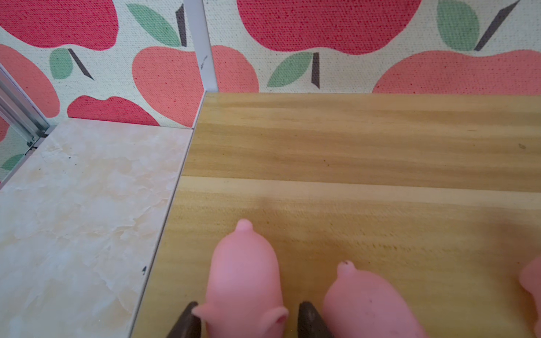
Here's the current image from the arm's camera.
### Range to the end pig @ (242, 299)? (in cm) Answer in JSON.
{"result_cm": 8.4}

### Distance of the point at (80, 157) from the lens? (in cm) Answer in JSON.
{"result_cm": 36.7}

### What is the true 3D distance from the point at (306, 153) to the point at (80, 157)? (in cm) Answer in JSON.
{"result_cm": 38.6}

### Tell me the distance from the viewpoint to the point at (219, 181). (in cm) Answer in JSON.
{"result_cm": 14.4}

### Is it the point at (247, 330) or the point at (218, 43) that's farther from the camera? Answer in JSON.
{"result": "point at (218, 43)"}

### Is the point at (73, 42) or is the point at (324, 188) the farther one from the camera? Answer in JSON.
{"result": "point at (73, 42)"}

